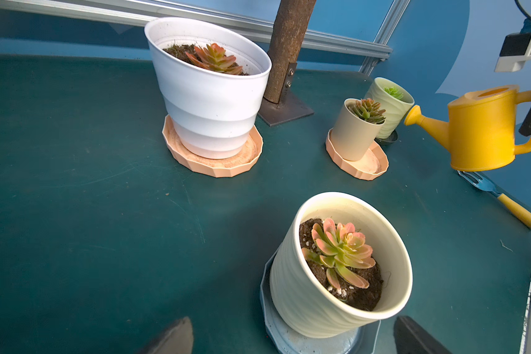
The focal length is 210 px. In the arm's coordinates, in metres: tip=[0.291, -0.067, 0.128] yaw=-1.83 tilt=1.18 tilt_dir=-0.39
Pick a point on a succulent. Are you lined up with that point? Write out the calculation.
Succulent: pixel (340, 242)
Where the gripper would land if lowered vertically: (251, 344)
Gap right in the image ≈ 0.052 m
Gap up in the image ≈ 0.060 m
Image right, in the arm's axes = (cos(yaw), sin(yaw)) = (cos(-1.83), sin(-1.83)) = (-0.256, -0.967)
Image up, in the arm's axes = (-sin(yaw), cos(yaw)) = (0.967, -0.256)
Move = gap right × image right + gap up × image up = 0.052 × (-0.256, -0.967) + 0.060 × (0.967, -0.256) = (0.045, -0.066) m
Target = tip + move = (0.291, -0.067) + (0.045, -0.066) = (0.336, -0.133) m
Distance to move = √(0.045² + (-0.066)²) = 0.080 m
Lined up (within 0.02 m)? 0.080 ≥ 0.02, so no
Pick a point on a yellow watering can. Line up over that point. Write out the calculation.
Yellow watering can: pixel (476, 136)
Where the gripper would land if lowered vertically: (251, 344)
Gap right in the image ≈ 0.338 m
Gap up in the image ≈ 0.283 m
Image right, in the arm's axes = (cos(yaw), sin(yaw)) = (cos(-1.83), sin(-1.83)) = (-0.256, -0.967)
Image up, in the arm's axes = (-sin(yaw), cos(yaw)) = (0.967, -0.256)
Move = gap right × image right + gap up × image up = 0.338 × (-0.256, -0.967) + 0.283 × (0.967, -0.256) = (0.187, -0.399) m
Target = tip + move = (0.291, -0.067) + (0.187, -0.399) = (0.478, -0.466) m
Distance to move = √(0.187² + (-0.399)²) = 0.441 m
Lined up before the move (within 0.02 m)? 0.441 ≥ 0.02, so no
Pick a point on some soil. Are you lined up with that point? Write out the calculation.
Soil: pixel (363, 299)
Where the gripper would land if lowered vertically: (251, 344)
Gap right in the image ≈ 0.077 m
Gap up in the image ≈ 0.025 m
Image right, in the arm's axes = (cos(yaw), sin(yaw)) = (cos(-1.83), sin(-1.83)) = (-0.256, -0.967)
Image up, in the arm's axes = (-sin(yaw), cos(yaw)) = (0.967, -0.256)
Move = gap right × image right + gap up × image up = 0.077 × (-0.256, -0.967) + 0.025 × (0.967, -0.256) = (0.004, -0.081) m
Target = tip + move = (0.291, -0.067) + (0.004, -0.081) = (0.295, -0.148) m
Distance to move = √(0.004² + (-0.081)²) = 0.081 m
Lined up (within 0.02 m)? 0.081 ≥ 0.02, so no
